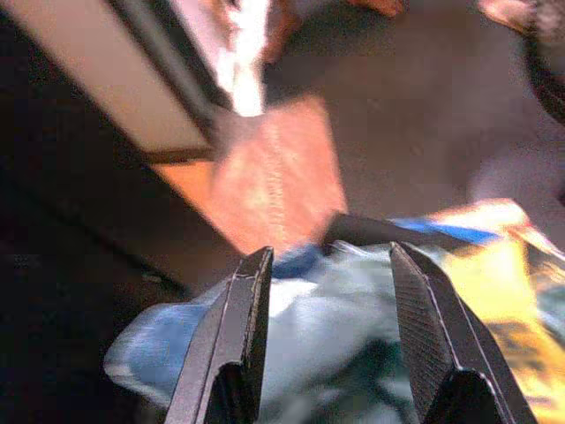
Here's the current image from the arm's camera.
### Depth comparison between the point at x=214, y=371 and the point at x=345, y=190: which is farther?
The point at x=345, y=190.

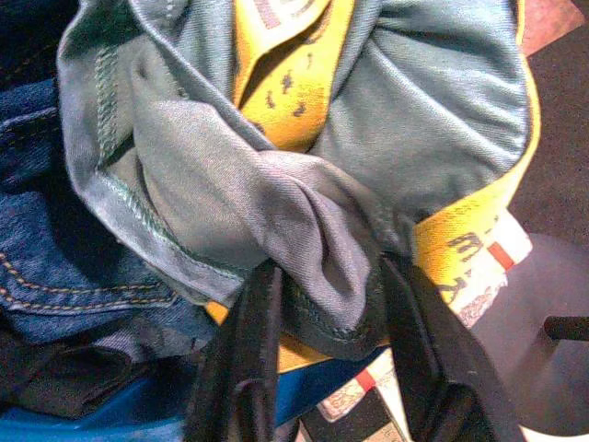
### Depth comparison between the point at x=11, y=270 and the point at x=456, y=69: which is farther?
The point at x=11, y=270.

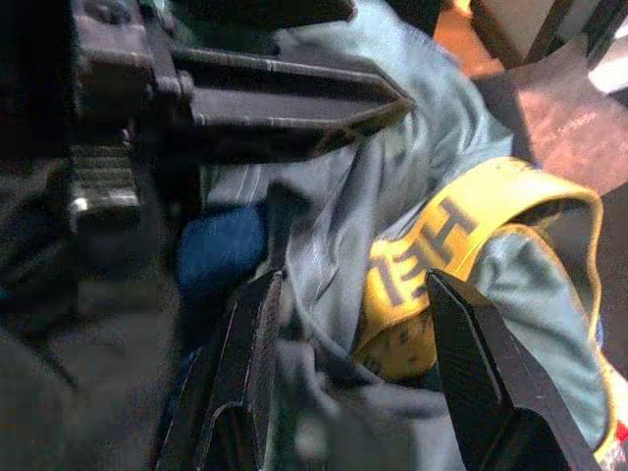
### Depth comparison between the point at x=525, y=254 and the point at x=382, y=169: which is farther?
The point at x=382, y=169.

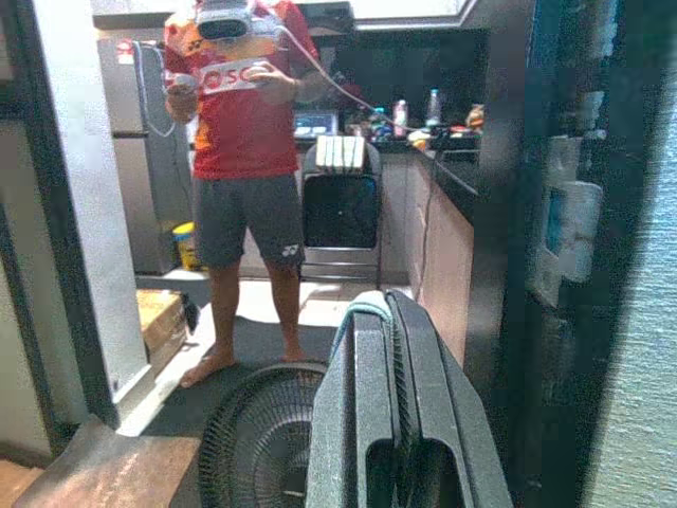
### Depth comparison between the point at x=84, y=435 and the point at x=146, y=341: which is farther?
The point at x=146, y=341.

